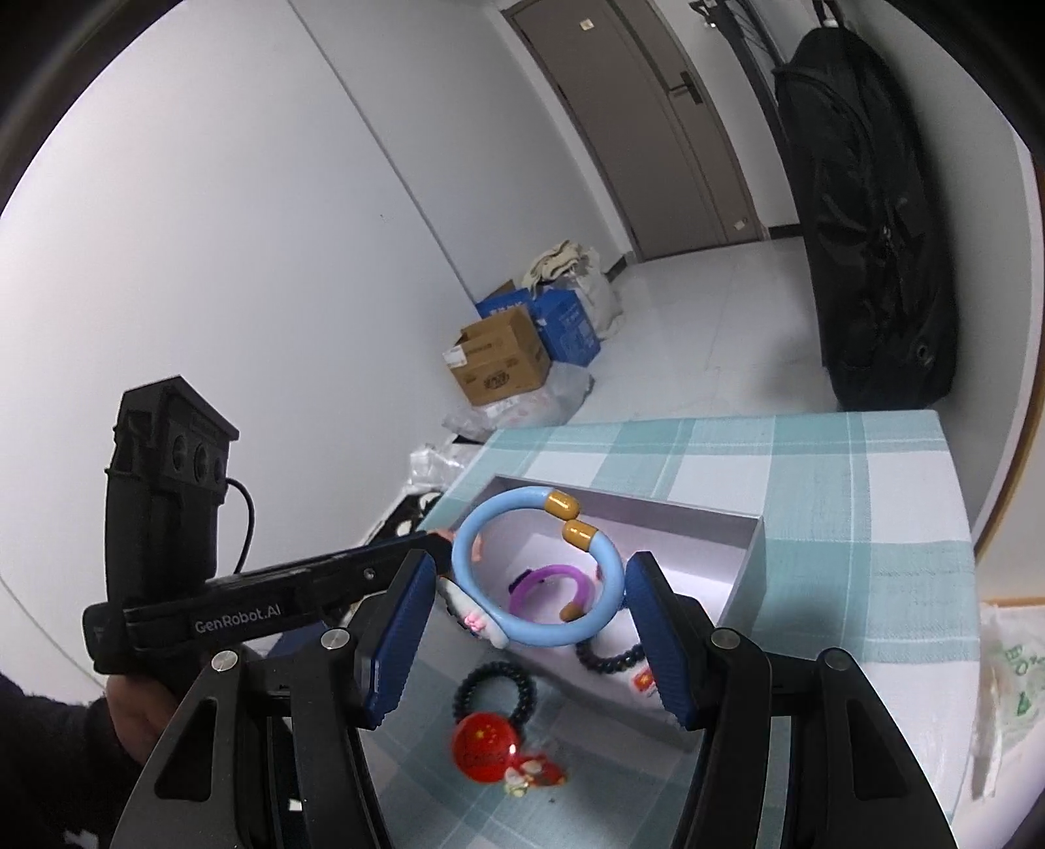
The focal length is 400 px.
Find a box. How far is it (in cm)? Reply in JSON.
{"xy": [498, 358], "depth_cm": 117.6}
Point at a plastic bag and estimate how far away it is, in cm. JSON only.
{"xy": [549, 405], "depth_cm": 118.2}
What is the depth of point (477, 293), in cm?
141.4
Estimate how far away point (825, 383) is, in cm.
83.7
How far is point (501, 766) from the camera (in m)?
0.162
